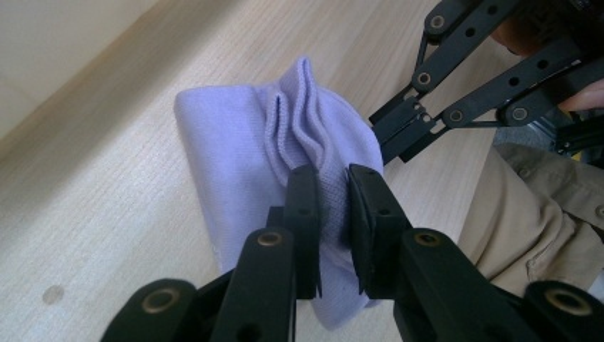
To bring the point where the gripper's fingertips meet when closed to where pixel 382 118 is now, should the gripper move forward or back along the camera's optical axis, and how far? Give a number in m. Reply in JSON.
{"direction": "forward", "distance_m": 0.023}

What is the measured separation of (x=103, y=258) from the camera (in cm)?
12.0

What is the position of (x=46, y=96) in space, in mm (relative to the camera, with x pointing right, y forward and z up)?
(-99, 119, 29)

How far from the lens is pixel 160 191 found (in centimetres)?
13.1

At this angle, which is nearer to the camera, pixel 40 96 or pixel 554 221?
pixel 40 96

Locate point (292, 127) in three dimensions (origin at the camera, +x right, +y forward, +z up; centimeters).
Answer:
(-0.3, 10.6, 1.5)

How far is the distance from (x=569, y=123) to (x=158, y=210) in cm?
158.7

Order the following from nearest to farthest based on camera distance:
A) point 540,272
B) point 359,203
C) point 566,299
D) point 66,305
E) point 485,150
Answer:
1. point 566,299
2. point 359,203
3. point 66,305
4. point 485,150
5. point 540,272

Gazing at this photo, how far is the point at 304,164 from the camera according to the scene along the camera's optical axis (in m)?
0.103

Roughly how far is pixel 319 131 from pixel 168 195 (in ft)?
0.238

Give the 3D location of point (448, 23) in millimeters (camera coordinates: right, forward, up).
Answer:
(58, 121, 59)

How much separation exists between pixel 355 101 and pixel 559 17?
89mm

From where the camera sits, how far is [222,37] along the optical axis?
6.05 inches

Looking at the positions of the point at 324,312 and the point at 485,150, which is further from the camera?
the point at 485,150

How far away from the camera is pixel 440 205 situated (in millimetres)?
174

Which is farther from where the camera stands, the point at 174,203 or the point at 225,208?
the point at 174,203

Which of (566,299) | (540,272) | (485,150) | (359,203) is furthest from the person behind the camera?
(540,272)

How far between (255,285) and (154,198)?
9.1 centimetres

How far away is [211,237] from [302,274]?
0.214 feet

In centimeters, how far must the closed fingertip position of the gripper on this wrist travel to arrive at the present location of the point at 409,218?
7.4

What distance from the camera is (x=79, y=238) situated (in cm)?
11.9

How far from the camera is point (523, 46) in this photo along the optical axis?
12.7 centimetres

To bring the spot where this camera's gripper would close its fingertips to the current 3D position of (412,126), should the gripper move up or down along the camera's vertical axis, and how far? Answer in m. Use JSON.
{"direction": "up", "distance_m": 0.027}

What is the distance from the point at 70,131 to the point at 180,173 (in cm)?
4.5

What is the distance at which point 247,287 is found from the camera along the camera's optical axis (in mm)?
56

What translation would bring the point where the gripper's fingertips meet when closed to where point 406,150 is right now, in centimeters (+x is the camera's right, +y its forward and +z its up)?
(3.7, 2.6, 1.7)

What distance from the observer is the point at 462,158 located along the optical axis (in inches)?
7.34
